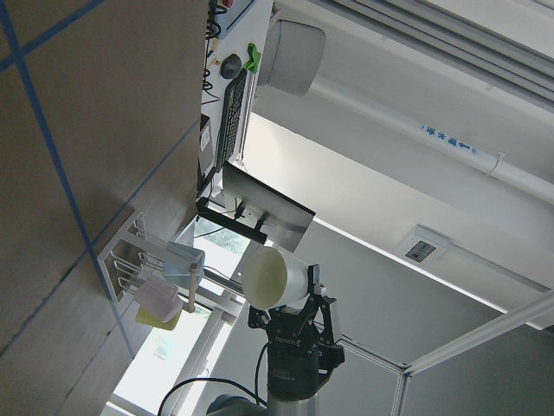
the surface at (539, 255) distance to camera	97.7 inches
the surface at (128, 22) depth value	21.0 inches
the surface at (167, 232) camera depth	43.6 inches
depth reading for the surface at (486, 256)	107.3 inches
